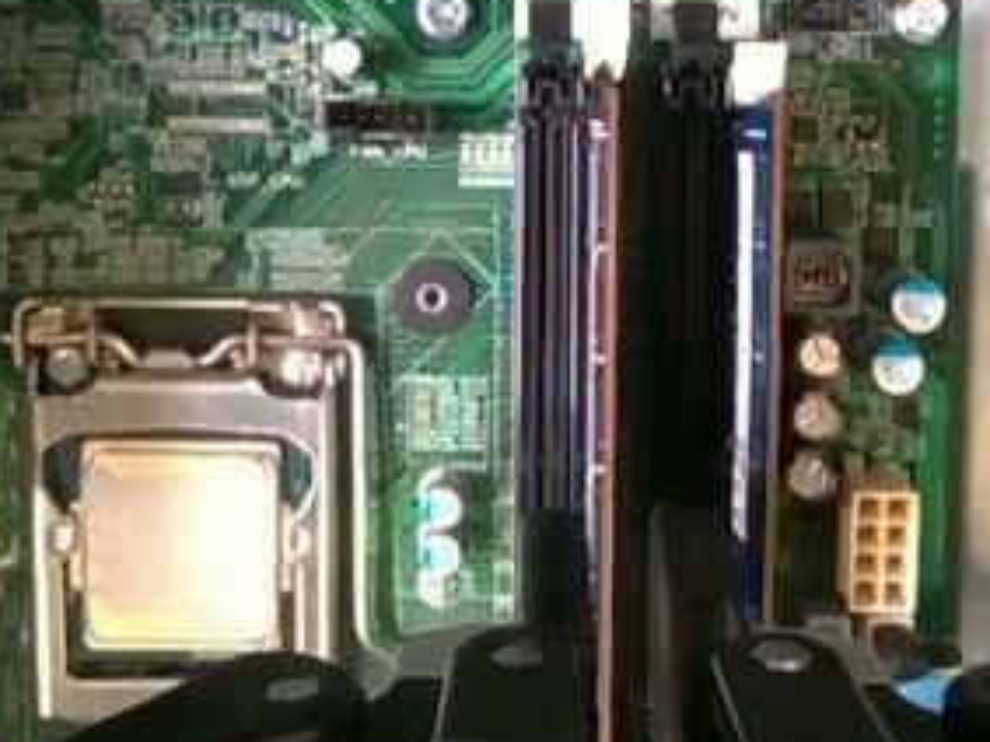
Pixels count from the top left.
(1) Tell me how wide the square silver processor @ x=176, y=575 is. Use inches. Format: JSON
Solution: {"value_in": 1.2}
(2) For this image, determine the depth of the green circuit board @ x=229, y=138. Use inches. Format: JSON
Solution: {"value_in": 8.3}
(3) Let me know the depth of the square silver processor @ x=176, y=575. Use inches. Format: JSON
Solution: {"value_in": 8.3}
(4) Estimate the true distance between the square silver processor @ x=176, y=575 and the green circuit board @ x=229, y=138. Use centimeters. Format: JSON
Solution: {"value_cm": 6.7}
